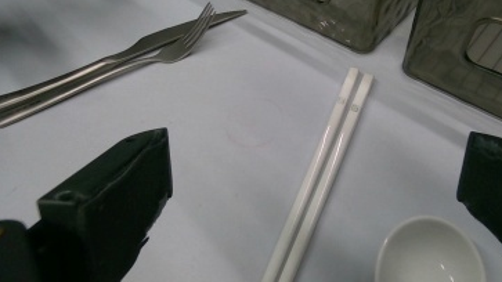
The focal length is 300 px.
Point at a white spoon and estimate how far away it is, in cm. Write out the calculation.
Location: (429, 252)
Edge pixels: (379, 248), (476, 248)
Span in the image = 476 − 379 = 97 px
Actual span ≈ 4.0 cm
Depth = focal length × actual span / span in the image = 300 × 4.0 / 97 = 12.4 cm
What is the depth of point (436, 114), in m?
0.19
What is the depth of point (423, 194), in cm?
16.1
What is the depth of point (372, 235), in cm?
15.2
